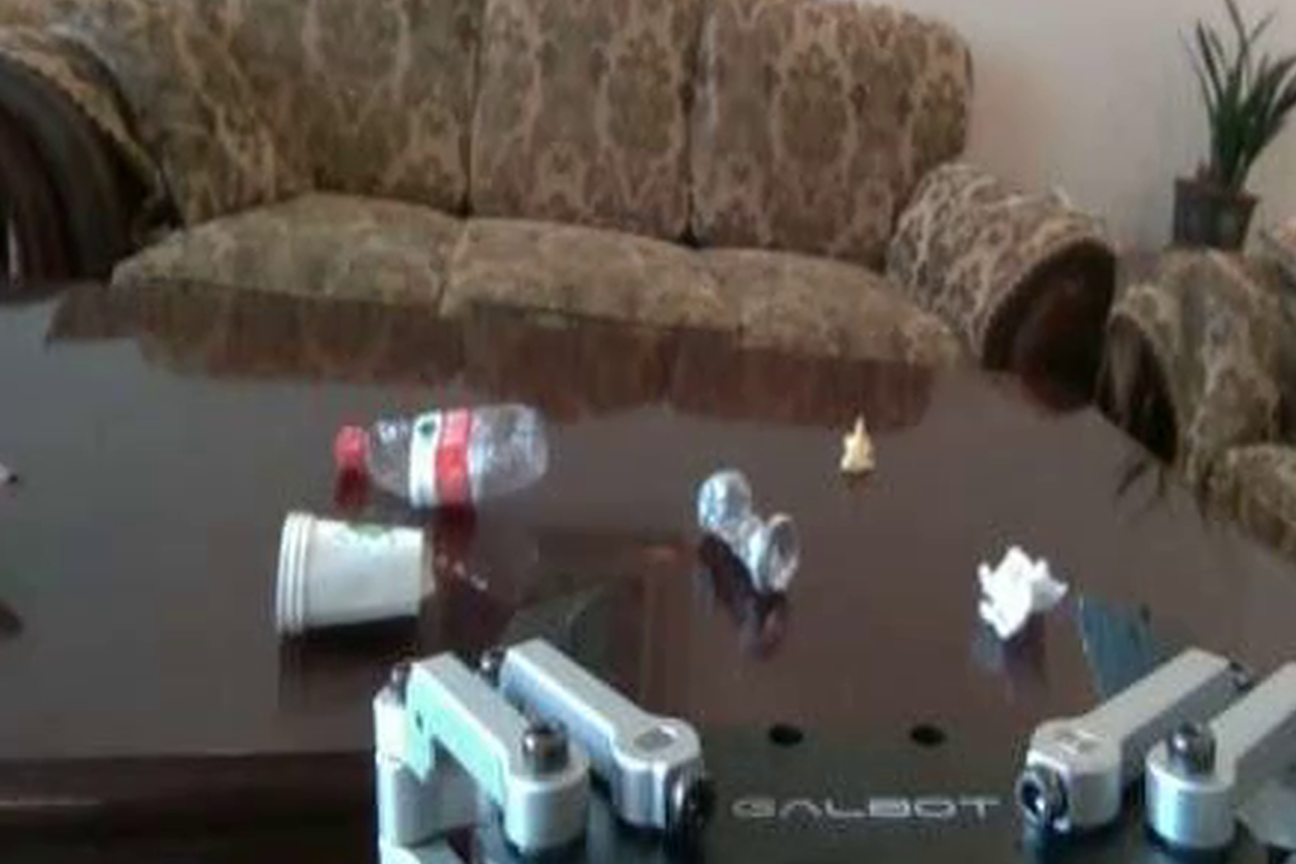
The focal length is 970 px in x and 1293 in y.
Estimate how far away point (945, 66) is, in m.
2.612
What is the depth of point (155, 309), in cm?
125.8
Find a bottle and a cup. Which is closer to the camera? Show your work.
Bottle: at (468, 454), depth ≈ 91.7 cm
Cup: at (344, 572), depth ≈ 73.3 cm
Comparison: 73.3 < 91.7
Answer: cup
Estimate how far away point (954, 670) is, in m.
0.842
